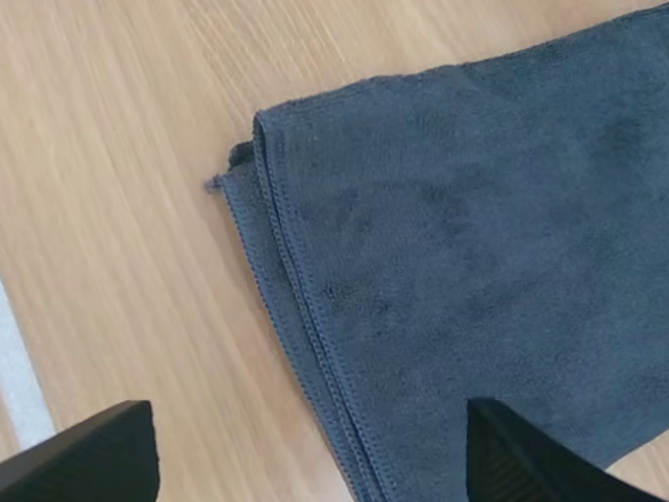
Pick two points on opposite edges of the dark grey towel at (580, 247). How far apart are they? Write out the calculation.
Physical span ≈ 19.4 cm
Opposite edges: (505, 56), (654, 434)
Span in pixels = √((654 − 505)² + (434 − 56)²) = 406 px
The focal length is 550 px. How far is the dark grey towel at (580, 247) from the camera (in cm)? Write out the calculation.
Distance = focal length × physical span ÷ span in pixels = 550 × 19.4 ÷ 406 = 26.3 cm
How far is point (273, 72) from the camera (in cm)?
24.1
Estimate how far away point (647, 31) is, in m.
0.30
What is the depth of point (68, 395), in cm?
19.6
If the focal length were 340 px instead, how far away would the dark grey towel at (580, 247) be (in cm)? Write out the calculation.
Distance = focal length × physical span ÷ span in pixels = 340 × 19.4 ÷ 406 = 16.2 cm
